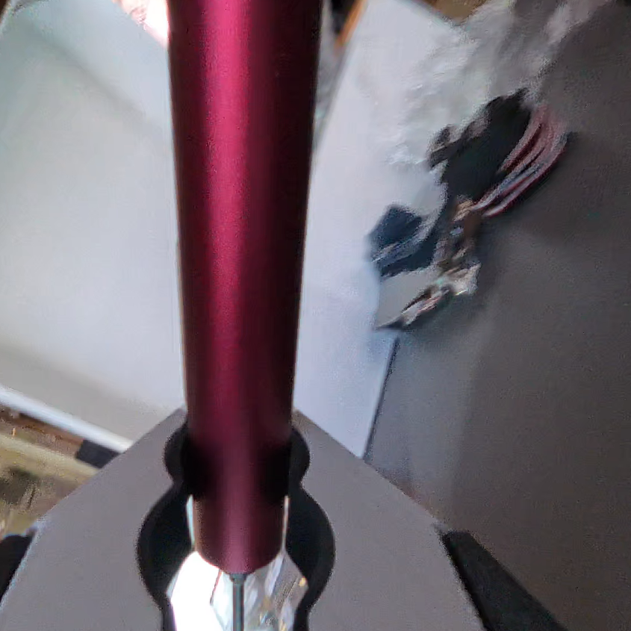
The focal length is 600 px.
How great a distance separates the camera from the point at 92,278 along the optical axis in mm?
548

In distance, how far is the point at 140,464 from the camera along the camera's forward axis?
0.103 m

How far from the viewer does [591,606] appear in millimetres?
174

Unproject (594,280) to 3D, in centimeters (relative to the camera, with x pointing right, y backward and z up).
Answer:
(10.1, -25.0, 0.9)

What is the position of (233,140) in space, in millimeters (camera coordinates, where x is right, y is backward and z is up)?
(-12, -87, 22)

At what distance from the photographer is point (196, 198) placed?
0.090 m

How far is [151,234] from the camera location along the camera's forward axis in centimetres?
61.3

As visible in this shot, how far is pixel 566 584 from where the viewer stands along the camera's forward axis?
186mm

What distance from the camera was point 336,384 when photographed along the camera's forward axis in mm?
373

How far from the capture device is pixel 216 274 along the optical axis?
93mm

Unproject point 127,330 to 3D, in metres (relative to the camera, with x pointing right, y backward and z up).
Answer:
(-0.179, -0.560, -0.015)

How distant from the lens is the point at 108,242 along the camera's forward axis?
57.2 cm
